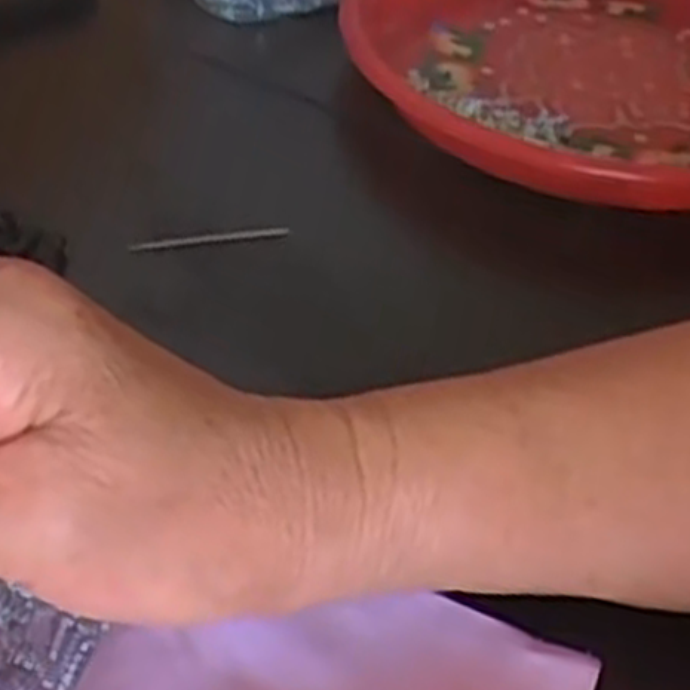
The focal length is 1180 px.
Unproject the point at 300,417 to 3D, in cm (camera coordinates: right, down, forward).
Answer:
(-1.0, 1.5, 25.2)

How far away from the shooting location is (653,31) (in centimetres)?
57.7

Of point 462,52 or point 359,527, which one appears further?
point 462,52

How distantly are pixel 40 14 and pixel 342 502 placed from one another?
1.278 feet

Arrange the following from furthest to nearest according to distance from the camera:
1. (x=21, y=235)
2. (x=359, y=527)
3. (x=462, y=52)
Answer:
(x=462, y=52), (x=21, y=235), (x=359, y=527)

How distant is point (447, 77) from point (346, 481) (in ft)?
1.039

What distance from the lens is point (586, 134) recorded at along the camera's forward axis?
0.498 meters

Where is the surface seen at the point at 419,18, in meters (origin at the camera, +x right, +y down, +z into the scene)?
(0.035, -0.156, 0.562)

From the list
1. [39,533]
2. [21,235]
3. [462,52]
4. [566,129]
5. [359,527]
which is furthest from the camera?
[462,52]

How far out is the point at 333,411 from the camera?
25.9 centimetres

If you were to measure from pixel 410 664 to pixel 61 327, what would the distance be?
0.134 m

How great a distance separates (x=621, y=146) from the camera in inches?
19.53

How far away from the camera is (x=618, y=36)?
572 millimetres

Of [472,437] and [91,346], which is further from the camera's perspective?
[472,437]

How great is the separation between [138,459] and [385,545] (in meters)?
0.064

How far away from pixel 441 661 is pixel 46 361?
139 mm

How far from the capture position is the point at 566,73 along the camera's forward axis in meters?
0.543

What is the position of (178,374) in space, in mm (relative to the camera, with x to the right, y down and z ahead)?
(-33, 6, 237)

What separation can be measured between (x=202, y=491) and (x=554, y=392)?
95 mm

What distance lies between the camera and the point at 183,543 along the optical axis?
22.4cm

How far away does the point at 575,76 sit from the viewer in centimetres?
54.2

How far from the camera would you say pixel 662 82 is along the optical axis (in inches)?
21.24

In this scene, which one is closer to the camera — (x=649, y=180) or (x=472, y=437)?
(x=472, y=437)
